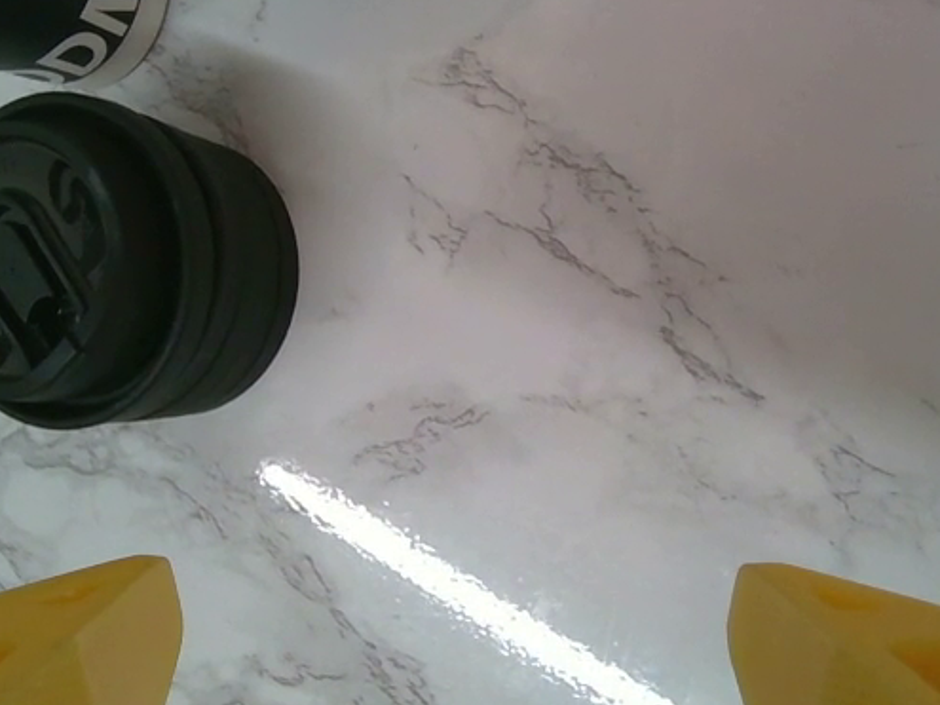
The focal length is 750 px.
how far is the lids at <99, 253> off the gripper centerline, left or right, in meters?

0.085 meters to the left

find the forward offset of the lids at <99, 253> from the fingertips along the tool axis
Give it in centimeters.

9.6 centimeters

